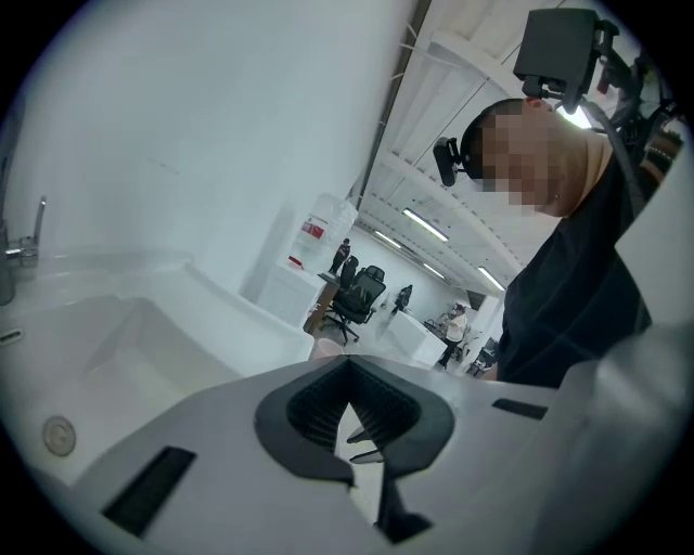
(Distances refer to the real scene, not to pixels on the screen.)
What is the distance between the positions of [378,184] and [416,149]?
1644 millimetres

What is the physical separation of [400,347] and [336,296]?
210.8cm

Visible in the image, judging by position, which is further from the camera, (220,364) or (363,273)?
(363,273)

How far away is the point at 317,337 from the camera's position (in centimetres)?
205.3

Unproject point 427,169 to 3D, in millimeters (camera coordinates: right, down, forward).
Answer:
(1277, -1715, 2176)

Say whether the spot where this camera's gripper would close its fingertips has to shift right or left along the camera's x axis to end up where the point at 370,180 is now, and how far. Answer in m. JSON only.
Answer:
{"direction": "right", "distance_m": 0.478}

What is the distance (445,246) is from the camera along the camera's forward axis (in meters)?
4.630

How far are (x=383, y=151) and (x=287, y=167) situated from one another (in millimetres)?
2130

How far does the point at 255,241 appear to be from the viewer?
824 mm

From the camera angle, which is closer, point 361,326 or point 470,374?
point 361,326

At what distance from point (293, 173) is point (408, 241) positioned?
4.857 m

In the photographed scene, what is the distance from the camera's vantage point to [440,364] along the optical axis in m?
3.627

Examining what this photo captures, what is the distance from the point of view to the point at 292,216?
112.7cm

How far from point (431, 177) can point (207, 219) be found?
118.50 inches

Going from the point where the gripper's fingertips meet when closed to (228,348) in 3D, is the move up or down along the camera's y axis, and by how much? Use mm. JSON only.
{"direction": "down", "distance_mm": 95}

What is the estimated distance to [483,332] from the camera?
430.9 centimetres

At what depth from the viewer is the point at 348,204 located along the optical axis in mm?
867

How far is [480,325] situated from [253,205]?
6438mm

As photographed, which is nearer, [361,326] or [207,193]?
[207,193]

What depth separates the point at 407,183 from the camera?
284.9cm

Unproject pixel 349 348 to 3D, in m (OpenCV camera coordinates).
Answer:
(0.032, 1.047, 2.275)

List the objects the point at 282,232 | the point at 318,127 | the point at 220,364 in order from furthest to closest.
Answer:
the point at 282,232 > the point at 318,127 > the point at 220,364

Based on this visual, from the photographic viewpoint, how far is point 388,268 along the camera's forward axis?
17.051 ft

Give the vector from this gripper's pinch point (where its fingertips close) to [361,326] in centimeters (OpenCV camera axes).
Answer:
(29.2, 100.4, 326.0)

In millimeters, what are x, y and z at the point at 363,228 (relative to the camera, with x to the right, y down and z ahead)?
(537, -1614, 5236)

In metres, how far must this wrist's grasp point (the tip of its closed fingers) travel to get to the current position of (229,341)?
0.335

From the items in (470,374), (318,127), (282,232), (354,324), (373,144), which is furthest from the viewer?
(470,374)
